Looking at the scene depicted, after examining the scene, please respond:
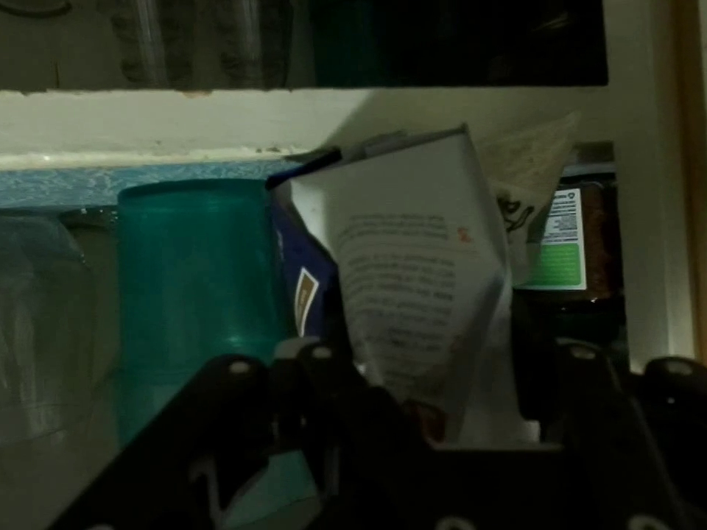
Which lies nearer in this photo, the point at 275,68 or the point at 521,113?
the point at 521,113

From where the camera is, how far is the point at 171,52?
1.393 ft

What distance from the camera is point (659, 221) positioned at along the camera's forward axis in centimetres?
20.9

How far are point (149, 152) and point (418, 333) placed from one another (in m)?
0.099

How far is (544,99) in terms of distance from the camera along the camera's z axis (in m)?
0.214

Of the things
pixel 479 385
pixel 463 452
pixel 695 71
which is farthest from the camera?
pixel 695 71

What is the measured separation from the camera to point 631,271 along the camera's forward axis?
8.81 inches

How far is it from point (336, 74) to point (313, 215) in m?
0.335

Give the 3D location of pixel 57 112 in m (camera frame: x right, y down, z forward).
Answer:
(-0.088, -0.045, 0.154)

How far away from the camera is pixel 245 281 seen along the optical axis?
0.250 meters

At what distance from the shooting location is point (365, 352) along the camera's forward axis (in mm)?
150

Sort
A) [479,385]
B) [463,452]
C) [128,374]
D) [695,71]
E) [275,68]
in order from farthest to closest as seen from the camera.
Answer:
[275,68], [128,374], [695,71], [479,385], [463,452]

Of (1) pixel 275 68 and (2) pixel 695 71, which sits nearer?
(2) pixel 695 71

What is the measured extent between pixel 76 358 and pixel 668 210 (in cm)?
28.5

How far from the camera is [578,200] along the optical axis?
1.229 feet

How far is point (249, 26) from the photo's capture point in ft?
1.430

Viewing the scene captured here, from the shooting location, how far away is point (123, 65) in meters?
0.424

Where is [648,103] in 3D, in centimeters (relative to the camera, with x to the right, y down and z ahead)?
(10.9, -6.0, 20.9)

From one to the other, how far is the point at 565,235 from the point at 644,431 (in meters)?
0.305

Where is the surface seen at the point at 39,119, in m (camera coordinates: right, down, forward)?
(-0.092, -0.043, 0.153)

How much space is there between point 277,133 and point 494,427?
0.112m

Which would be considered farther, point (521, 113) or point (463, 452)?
point (521, 113)

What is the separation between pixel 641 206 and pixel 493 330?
0.108 m
